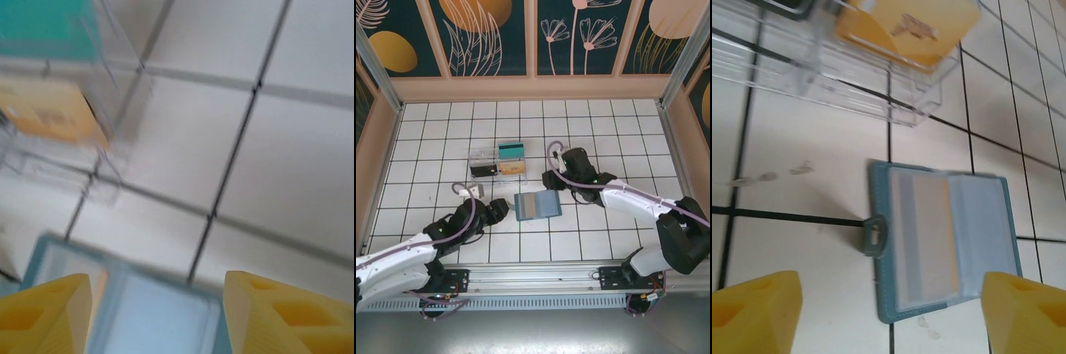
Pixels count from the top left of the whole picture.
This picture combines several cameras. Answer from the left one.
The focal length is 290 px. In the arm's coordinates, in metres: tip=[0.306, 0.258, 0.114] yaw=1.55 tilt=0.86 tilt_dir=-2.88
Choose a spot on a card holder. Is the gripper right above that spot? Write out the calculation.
Card holder: pixel (46, 110)
Going straight down, the gripper lands at: (205, 287)
Gap right in the picture ≈ -0.087 m
Gap up in the picture ≈ 0.110 m
Picture right, in the arm's axes = (cos(yaw), sin(yaw)) = (cos(1.55), sin(1.55)) = (0.021, 1.000)
Picture up, in the arm's axes = (-sin(yaw), cos(yaw)) = (-1.000, 0.021)
Move = gap right * picture right + gap up * picture up = -0.087 * (0.021, 1.000) + 0.110 * (-1.000, 0.021) = (-0.112, -0.085) m
Target = tip + move = (0.306, 0.258) + (-0.112, -0.085) = (0.194, 0.173) m
Length of the move = sqrt((-0.112)^2 + (-0.085)^2) = 0.141 m
Lined up (within 0.02 m)? 0.141 >= 0.02, so no
